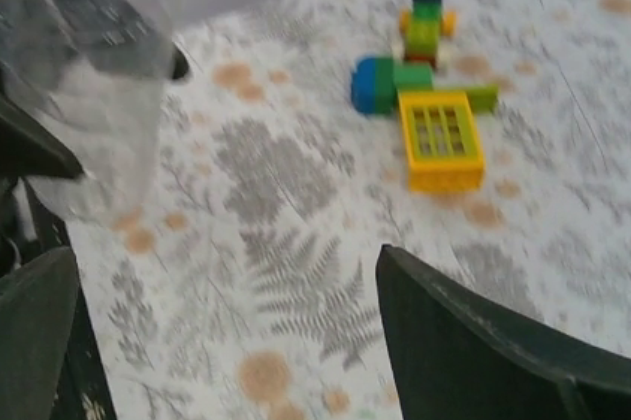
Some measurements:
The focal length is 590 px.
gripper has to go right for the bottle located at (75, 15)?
No.
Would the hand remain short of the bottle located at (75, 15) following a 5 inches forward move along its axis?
No.
